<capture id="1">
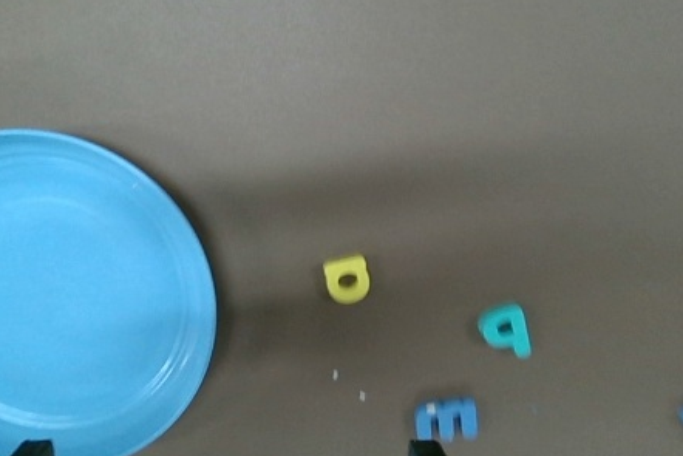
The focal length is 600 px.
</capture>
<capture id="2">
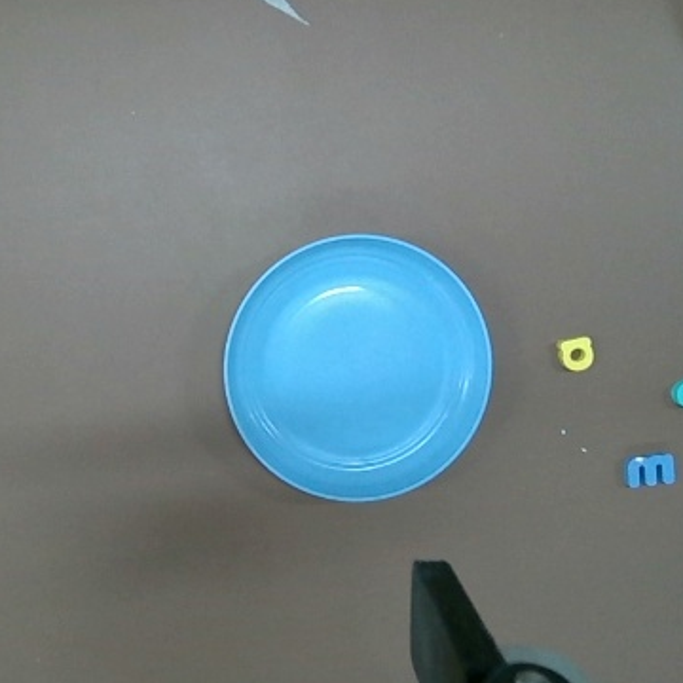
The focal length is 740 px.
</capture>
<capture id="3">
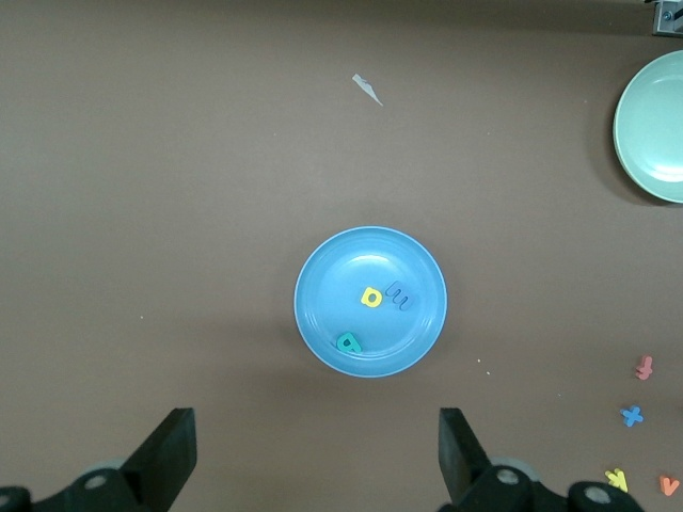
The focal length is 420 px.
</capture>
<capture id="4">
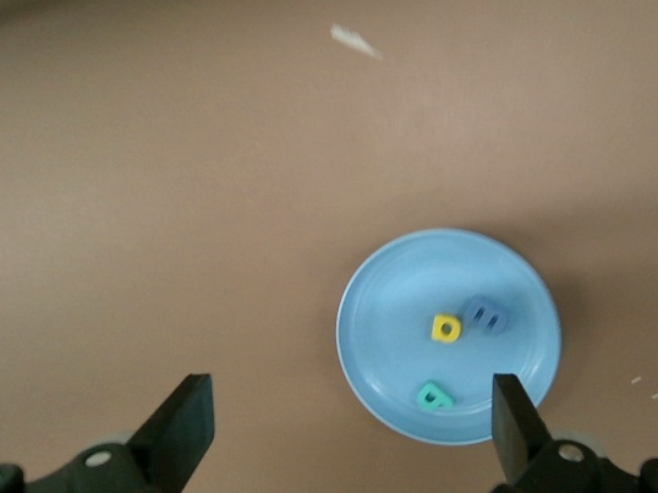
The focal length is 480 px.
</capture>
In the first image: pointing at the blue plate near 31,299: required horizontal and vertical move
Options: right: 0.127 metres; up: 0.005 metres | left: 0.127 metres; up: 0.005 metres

left: 0.127 metres; up: 0.005 metres

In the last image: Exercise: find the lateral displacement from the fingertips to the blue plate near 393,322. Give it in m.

right: 0.018 metres

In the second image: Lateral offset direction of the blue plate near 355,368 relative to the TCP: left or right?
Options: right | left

right

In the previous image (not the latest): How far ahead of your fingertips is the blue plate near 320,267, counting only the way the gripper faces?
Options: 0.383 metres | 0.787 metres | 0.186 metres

0.383 metres

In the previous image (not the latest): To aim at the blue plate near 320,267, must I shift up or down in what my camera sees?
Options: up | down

up

